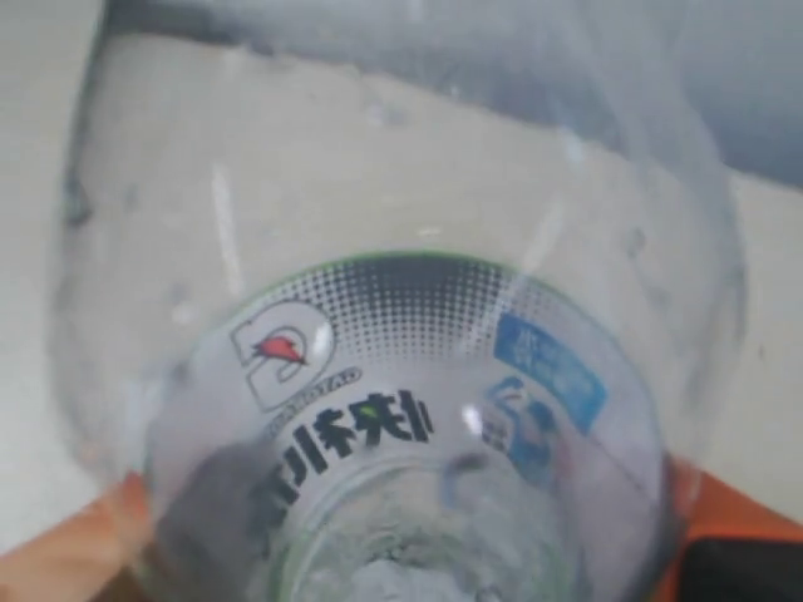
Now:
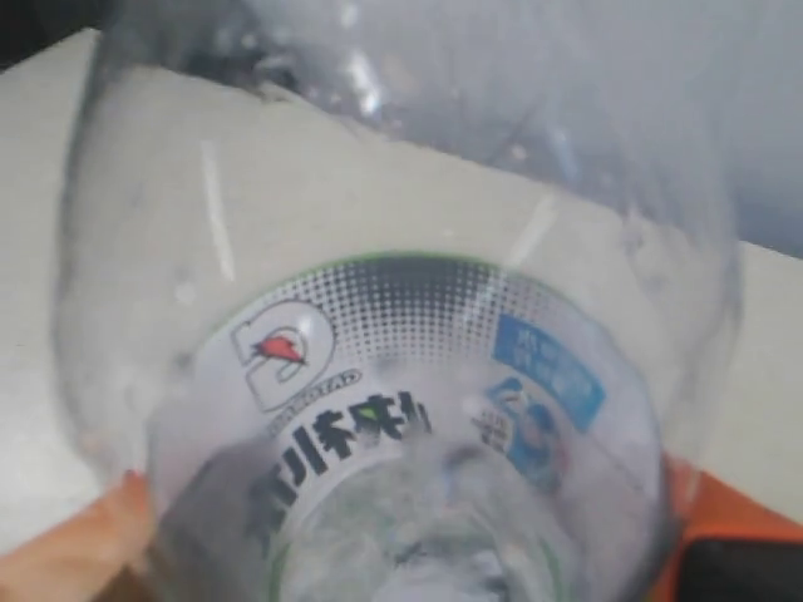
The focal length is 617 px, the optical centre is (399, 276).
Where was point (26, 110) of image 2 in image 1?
out of view
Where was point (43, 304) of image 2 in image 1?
out of view
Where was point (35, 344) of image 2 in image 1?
out of view
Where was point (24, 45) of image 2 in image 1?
out of view
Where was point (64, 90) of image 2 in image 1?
out of view
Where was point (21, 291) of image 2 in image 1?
out of view
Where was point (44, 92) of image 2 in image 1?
out of view
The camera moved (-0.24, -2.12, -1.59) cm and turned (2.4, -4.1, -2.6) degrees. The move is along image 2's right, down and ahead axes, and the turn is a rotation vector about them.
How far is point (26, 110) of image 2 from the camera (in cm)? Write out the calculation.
In image 1: out of view, so can't triangulate
Depth ≈ 80.2 cm
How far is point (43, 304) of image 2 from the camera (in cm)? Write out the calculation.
In image 1: out of view, so can't triangulate
Depth ≈ 56.4 cm
